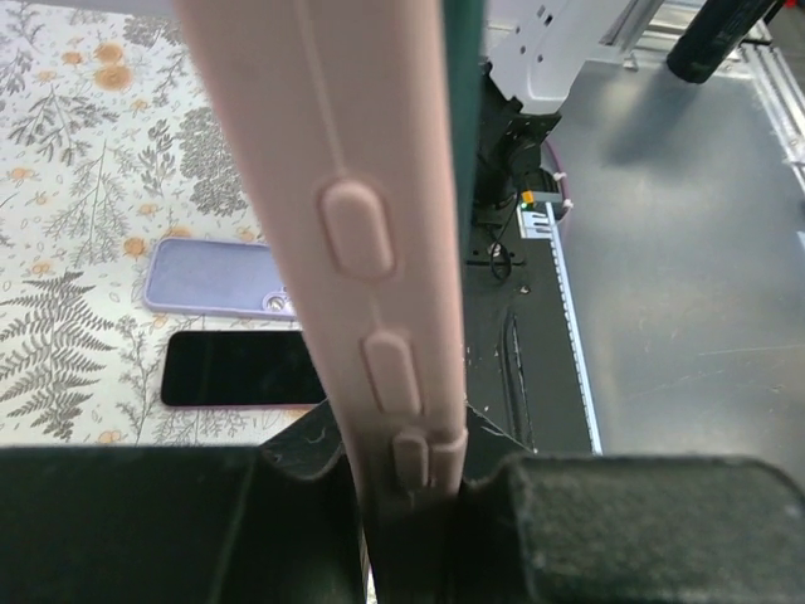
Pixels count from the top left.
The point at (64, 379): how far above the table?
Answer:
0 mm.
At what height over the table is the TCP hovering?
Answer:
295 mm.
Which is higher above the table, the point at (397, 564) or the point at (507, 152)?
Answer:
The point at (397, 564).
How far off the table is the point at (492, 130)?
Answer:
125 mm.
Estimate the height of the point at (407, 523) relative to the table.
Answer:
348 mm.
